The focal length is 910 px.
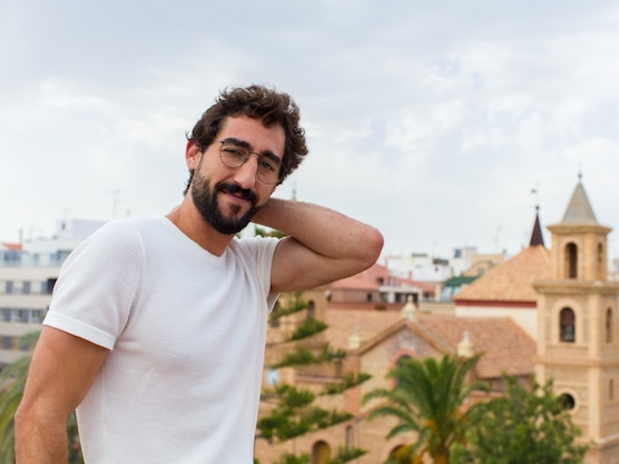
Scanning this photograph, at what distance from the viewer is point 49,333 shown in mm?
2024

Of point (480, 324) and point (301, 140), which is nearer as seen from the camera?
point (301, 140)

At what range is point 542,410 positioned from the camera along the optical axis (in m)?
21.2

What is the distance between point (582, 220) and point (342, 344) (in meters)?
10.5

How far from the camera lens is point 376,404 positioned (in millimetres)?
29924

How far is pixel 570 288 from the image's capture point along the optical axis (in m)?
29.3

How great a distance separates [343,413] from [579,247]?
10681 millimetres

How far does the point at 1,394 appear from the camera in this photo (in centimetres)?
1661

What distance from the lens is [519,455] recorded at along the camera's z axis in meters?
20.0

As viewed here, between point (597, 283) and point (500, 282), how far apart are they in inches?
322

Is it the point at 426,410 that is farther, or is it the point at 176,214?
the point at 426,410

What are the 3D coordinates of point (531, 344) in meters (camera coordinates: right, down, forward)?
(8.12, 4.11, 33.23)

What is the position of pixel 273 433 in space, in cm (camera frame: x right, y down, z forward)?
(-86, 482, 2181)

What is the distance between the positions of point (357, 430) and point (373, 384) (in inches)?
63.2

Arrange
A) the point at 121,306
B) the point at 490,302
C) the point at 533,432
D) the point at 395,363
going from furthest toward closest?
the point at 490,302 → the point at 395,363 → the point at 533,432 → the point at 121,306

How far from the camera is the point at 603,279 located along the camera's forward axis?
97.3 feet

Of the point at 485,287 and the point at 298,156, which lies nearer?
the point at 298,156

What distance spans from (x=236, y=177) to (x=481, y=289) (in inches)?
1393

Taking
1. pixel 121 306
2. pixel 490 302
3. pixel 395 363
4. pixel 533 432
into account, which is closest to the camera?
pixel 121 306

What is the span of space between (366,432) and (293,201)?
1102 inches

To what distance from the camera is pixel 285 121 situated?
2.43 meters

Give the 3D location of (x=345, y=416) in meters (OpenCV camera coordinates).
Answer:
(0.92, 4.69, 23.13)

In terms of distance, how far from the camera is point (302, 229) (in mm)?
2639
